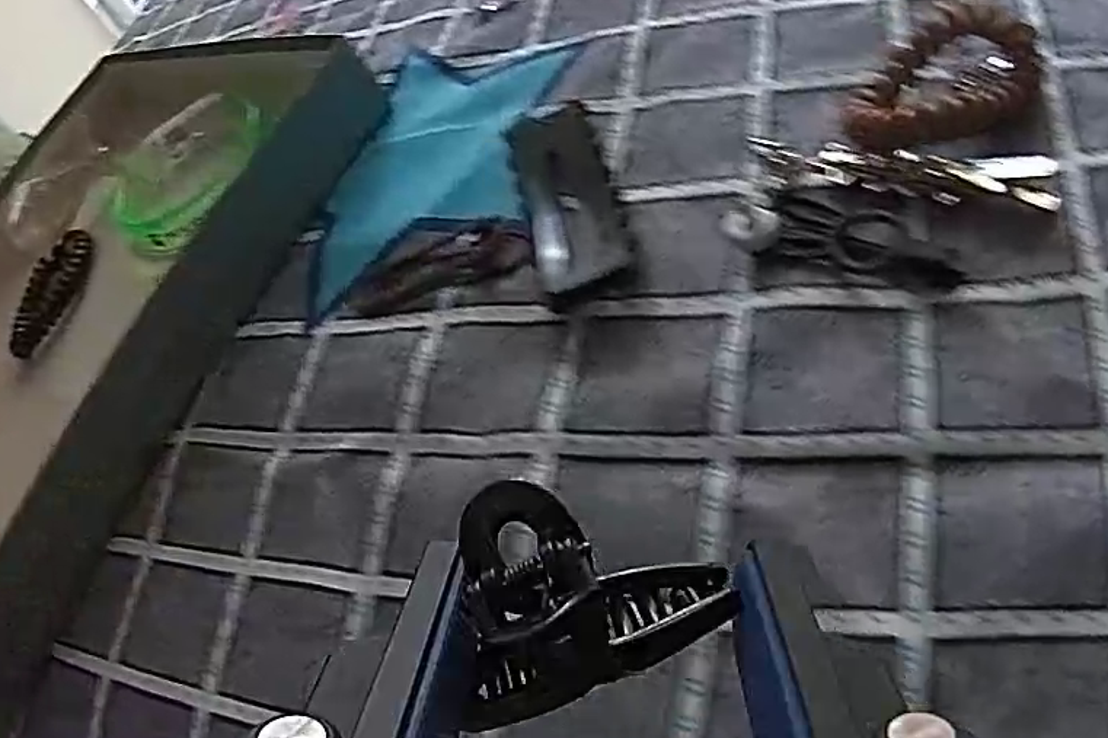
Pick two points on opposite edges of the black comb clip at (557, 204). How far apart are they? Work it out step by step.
Physical size ≈ 2.7 cm
Opposite edges: (524, 213), (615, 190)
Size in the image = √((615 − 524)² + (213 − 190)²) = 94 px
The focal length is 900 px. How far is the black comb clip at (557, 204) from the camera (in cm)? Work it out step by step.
Depth = focal length × physical size ÷ size in the image = 900 × 2.7 ÷ 94 = 25.9 cm
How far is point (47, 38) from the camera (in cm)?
109.0
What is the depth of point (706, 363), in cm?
21.1
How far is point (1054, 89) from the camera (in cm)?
21.8
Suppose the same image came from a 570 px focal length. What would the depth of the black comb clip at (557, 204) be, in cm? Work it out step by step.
Depth = focal length × physical size ÷ size in the image = 570 × 2.7 ÷ 94 = 16.4 cm
